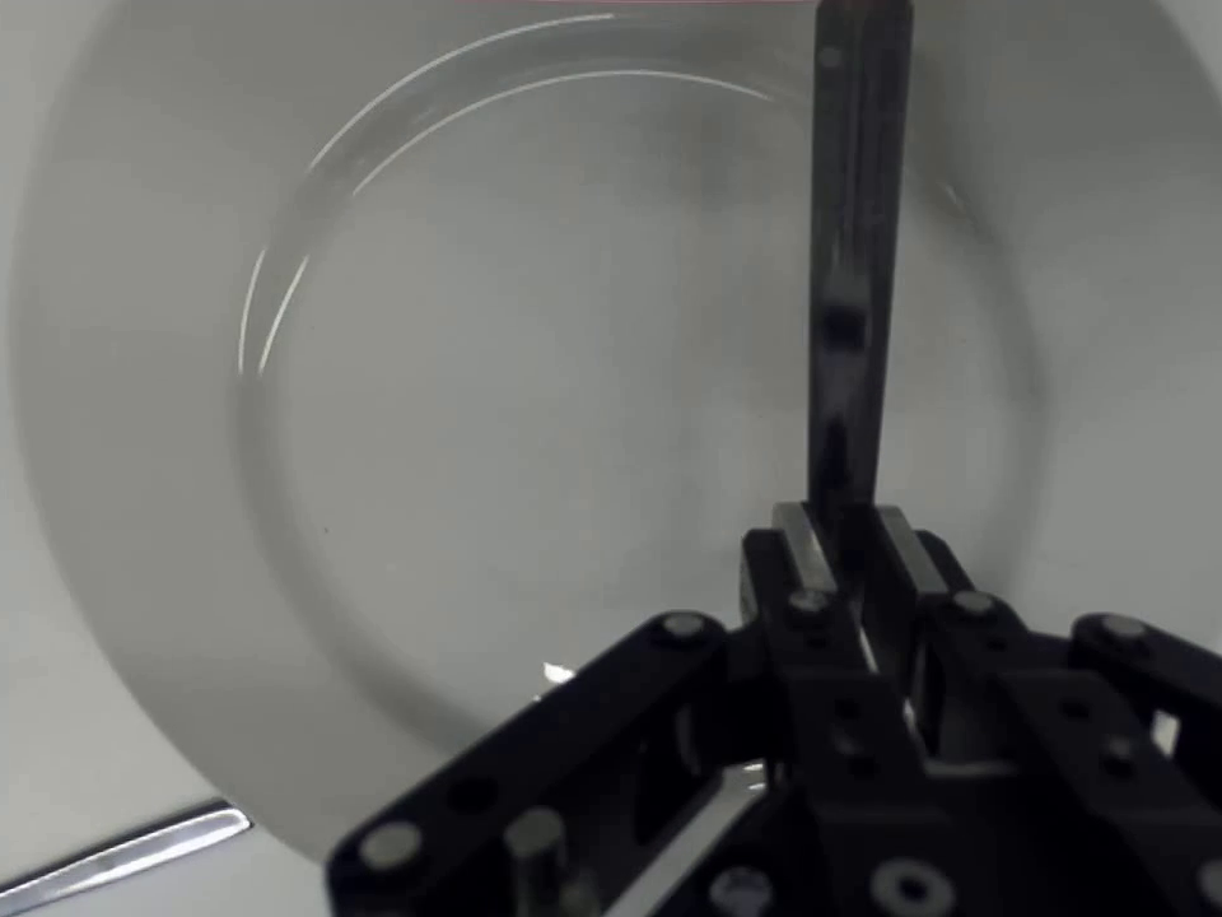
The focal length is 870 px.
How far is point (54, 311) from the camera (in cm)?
18.0
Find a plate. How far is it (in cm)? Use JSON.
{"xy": [503, 382], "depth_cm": 19.4}
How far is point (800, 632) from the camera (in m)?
0.119
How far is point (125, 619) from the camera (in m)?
0.202
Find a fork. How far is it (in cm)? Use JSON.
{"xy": [854, 254], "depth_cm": 14.9}
